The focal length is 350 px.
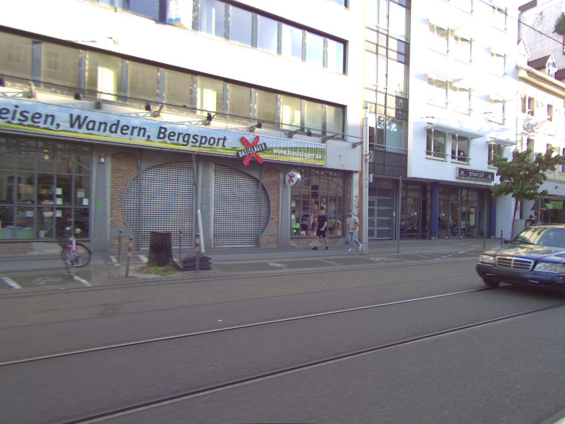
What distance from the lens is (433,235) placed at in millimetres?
22098

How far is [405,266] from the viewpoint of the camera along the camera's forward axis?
10.5m

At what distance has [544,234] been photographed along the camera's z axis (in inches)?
356

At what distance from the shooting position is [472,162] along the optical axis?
2294 cm

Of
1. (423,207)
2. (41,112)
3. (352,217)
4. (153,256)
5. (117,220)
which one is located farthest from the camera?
(423,207)

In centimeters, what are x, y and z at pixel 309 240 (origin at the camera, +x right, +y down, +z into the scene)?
(130, 133, 1674)

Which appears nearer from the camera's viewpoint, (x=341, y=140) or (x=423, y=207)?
(x=341, y=140)

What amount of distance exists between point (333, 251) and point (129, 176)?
814 cm

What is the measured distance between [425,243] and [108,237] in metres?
14.6

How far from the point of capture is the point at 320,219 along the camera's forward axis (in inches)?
597

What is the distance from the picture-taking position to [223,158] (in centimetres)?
1447

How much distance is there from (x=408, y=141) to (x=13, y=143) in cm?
1811

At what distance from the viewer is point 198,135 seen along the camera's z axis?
1335cm

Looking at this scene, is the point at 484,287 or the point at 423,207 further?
the point at 423,207

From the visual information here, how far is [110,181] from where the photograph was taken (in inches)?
484

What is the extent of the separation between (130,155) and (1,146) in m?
4.86

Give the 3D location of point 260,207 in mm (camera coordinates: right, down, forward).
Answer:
(-994, -203, 15555)

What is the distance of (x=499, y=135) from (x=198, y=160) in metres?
21.7

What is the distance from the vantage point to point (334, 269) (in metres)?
9.70

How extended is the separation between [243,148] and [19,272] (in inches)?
337

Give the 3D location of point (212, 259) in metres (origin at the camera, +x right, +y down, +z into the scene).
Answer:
(-2.19, 1.42, 10.87)

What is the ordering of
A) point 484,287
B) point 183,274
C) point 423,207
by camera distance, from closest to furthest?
point 484,287 < point 183,274 < point 423,207
